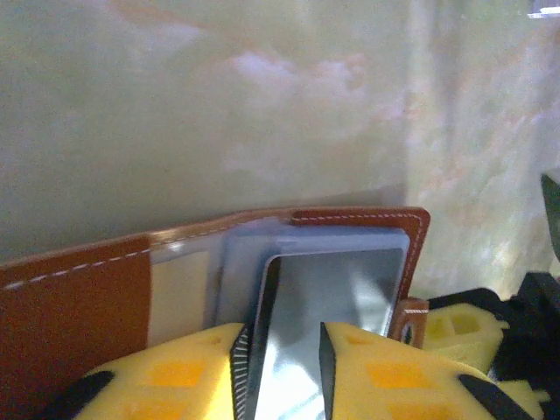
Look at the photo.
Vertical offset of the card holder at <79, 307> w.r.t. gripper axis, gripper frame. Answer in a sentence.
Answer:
The up/down move of the end effector in its own frame that lines it up with the card holder at <79, 307> is 0.024 m up.
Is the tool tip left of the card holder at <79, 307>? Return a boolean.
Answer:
false
